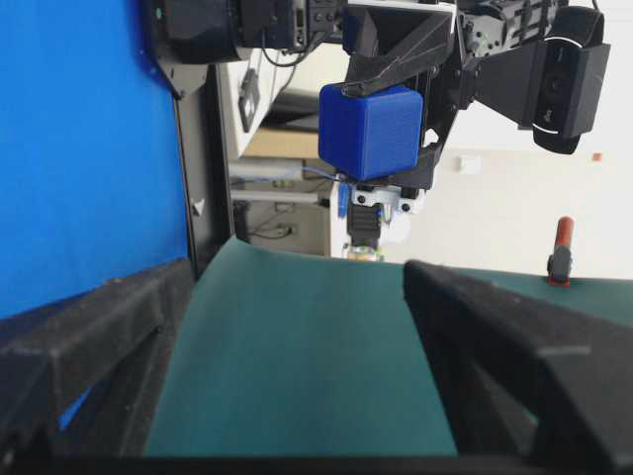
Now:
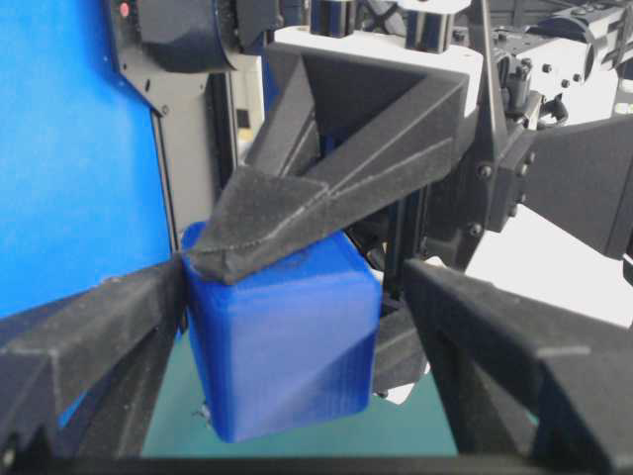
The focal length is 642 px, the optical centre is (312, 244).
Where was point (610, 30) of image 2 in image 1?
[516, 15]
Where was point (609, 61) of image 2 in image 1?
[517, 37]
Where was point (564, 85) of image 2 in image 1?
[489, 47]
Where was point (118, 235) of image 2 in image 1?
[152, 194]
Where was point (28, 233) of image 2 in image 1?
[98, 182]
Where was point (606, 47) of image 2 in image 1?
[514, 27]
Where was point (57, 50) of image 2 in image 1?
[114, 42]
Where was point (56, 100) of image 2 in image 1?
[114, 81]
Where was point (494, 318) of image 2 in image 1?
on the gripper
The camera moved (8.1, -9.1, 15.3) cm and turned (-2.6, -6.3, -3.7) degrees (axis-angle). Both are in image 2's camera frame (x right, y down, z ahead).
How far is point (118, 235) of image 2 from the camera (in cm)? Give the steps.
In image 1: (152, 194)
Lens distortion: small
Without the rotation = (152, 194) rotated by (2.6, 6.3, 3.7) degrees = (229, 158)
Disparity in x = 229 - 118 = 111 px
Pixels from centre = 229 - 312 = -83 px
Depth = (focal length × move right - pixels from centre × move ahead) / disparity = (642 × 8.1 - (-83) × 15.3) / 111 = (5200.2 - (-1269.9)) / 111 = 6470.1 / 111 = 58.3 cm
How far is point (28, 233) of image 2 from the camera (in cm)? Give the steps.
In image 1: (98, 182)
Lens distortion: small
Without the rotation = (98, 182) rotated by (2.6, 6.3, 3.7) degrees = (178, 144)
Disparity in x = 178 - 28 = 150 px
Pixels from centre = 178 - 312 = -134 px
Depth = (focal length × move right - pixels from centre × move ahead) / disparity = (642 × 8.1 - (-134) × 15.3) / 150 = (5200.2 - (-2050.2)) / 150 = 7250.4 / 150 = 48.3 cm
